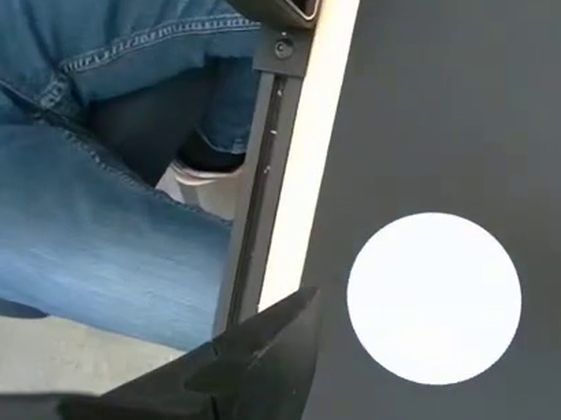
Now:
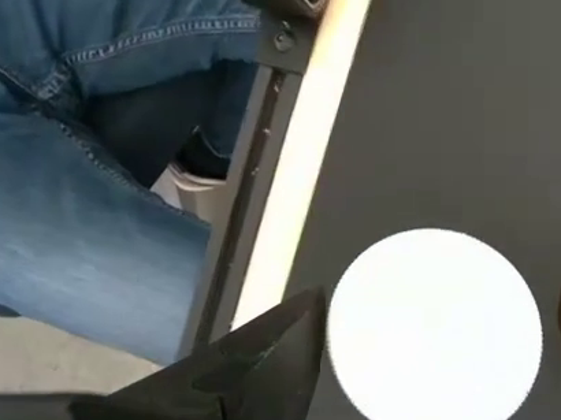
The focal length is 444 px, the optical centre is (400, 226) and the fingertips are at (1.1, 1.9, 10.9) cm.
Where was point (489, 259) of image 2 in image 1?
[482, 239]
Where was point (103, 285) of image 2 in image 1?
[122, 280]
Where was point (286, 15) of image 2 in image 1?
[284, 27]
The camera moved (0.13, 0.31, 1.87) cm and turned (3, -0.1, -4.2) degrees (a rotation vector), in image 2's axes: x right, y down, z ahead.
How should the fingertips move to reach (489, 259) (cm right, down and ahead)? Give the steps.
In image 1: (482, 239)
Lens distortion: small
Corrected for the turn = (482, 239) rotated by (-3, 0.1, 4.2) degrees = (481, 268)
Shift in y = 268 - 259 = 9 px, too small to triangulate
Depth by eye ≈ 9.5 cm
Right of the camera = (x - centre x) × depth / focal length = (489 - 400) × 9.5 / 444 = 1.9 cm
Down from the camera = (y - centre y) × depth / focal length = (259 - 226) × 9.5 / 444 = 0.7 cm
From the fingertips = (right, down, depth) - fingertips = (1.9, 0.7, 9.5) - (1.1, 1.9, 10.9) = (0.8, -1.2, -1.4) cm
Between the fingers? maybe
